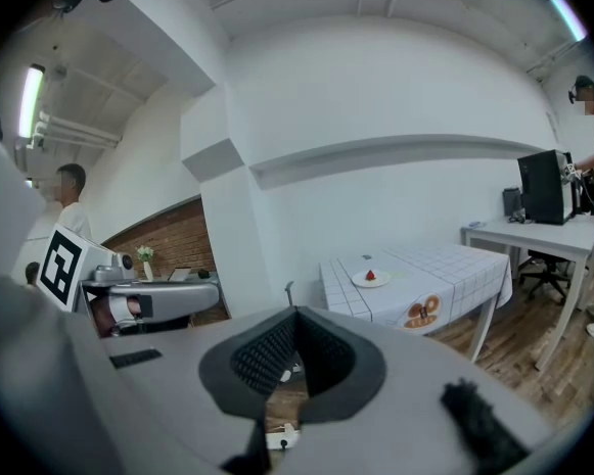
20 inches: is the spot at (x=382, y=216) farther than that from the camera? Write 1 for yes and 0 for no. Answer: 1
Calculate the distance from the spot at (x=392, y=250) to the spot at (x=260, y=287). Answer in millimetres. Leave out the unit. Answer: 889
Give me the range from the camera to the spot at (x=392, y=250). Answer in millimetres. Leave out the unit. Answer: 885
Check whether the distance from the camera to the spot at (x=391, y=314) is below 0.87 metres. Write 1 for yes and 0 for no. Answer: 1
